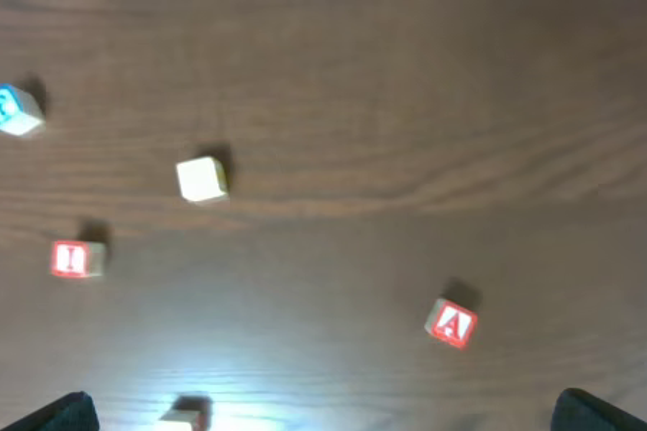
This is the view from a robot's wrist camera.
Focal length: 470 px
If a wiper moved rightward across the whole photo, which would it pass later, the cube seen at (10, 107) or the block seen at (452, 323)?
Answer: the block
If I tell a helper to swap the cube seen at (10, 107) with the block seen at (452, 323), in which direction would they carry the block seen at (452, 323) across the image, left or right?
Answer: left
